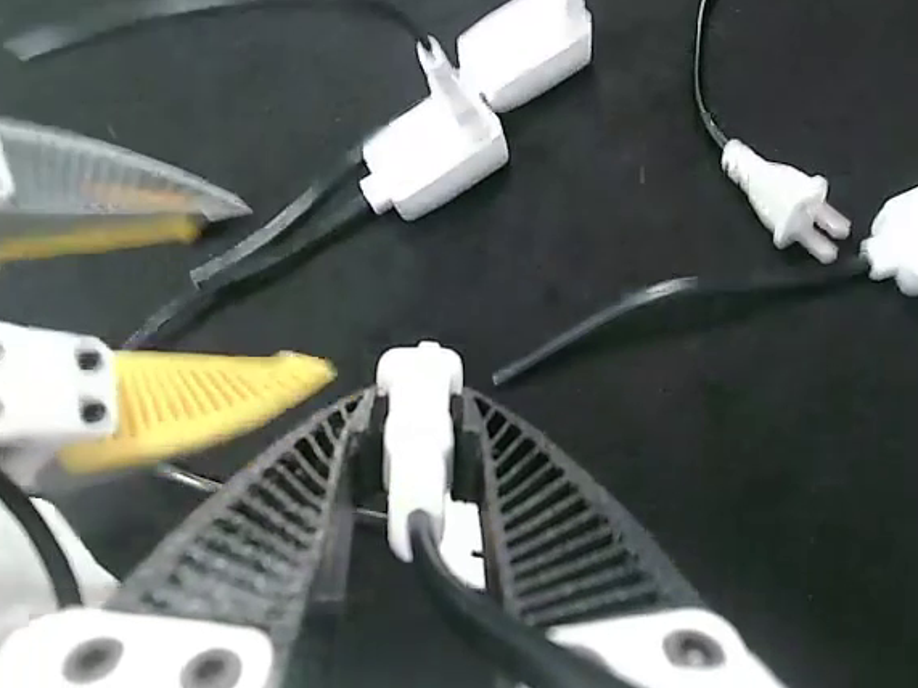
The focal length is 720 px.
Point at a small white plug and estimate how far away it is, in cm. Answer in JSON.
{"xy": [785, 196], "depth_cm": 24.1}
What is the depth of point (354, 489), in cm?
11.3
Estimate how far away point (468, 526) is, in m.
0.230
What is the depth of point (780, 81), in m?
0.268
